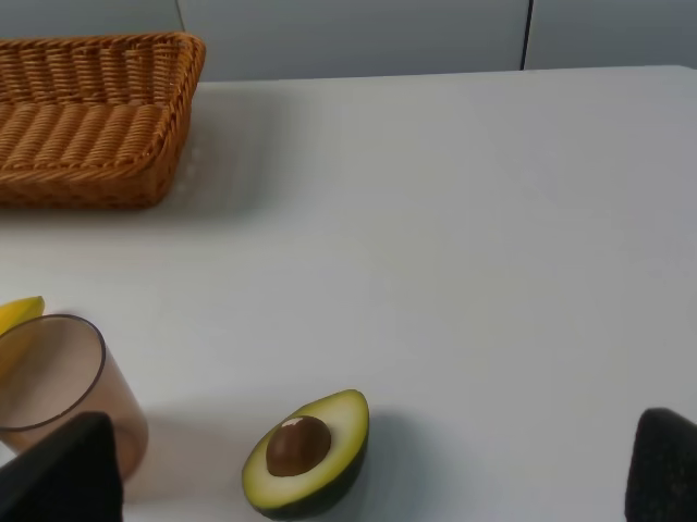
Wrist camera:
1. Relative to my fingertips, how far to the side is the avocado near (303, 467)?
Options: right 2.7 cm | left 2.7 cm
left 2.7 cm
2. distance from fingertips to the translucent brownish cup?
Options: 16.5 cm | 30.4 cm | 9.0 cm | 4.9 cm
30.4 cm
3. Relative to the claw's center line in the wrist camera, how far up or down is the avocado near (303, 467)?
Options: up 15.8 cm | down 15.8 cm
down 15.8 cm
4. Distance from the jaw tips to the avocado near (303, 467) along the approach axis?
Options: 10.1 cm | 18.3 cm
18.3 cm
